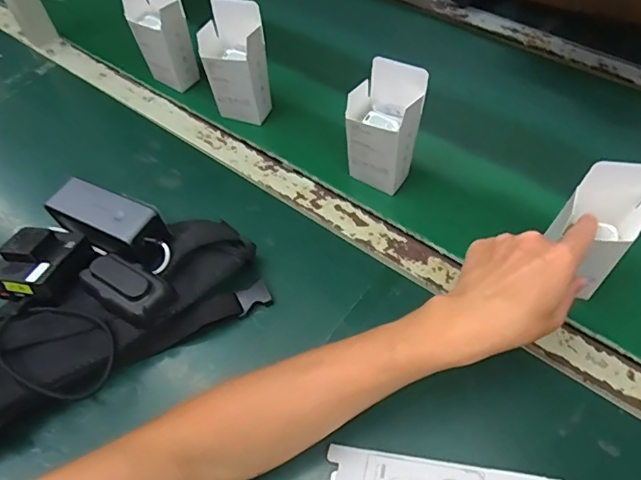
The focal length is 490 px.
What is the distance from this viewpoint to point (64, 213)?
0.53 m

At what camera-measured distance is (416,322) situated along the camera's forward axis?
1.242ft

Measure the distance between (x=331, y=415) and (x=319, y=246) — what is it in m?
0.21

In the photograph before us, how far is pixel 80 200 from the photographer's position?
535 mm

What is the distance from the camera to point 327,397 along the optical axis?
1.234 ft

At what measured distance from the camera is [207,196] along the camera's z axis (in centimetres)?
59.1

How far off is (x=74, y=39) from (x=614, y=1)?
84.6 cm

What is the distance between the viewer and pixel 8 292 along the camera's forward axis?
49.5 centimetres

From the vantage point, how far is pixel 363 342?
0.39m

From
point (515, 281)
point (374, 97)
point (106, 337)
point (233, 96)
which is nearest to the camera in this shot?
point (515, 281)

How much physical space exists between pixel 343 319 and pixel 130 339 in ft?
0.68

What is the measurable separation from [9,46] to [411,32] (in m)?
0.62

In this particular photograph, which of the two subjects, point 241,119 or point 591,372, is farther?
point 241,119

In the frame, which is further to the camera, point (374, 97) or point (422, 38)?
point (422, 38)

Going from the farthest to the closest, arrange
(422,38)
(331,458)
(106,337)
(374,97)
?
(422,38) > (374,97) > (106,337) > (331,458)

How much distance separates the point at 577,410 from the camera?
17.34 inches

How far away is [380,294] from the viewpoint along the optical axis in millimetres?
517

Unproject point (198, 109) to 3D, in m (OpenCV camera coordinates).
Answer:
(-0.174, -0.186, 0.702)

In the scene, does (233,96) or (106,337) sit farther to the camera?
(233,96)

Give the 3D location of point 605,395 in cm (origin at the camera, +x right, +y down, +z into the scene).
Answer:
(26.0, 14.2, 44.5)

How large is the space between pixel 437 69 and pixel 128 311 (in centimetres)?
56.0

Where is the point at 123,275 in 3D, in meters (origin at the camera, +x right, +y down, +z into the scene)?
(-0.196, 0.035, 0.492)

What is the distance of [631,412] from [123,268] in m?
0.49
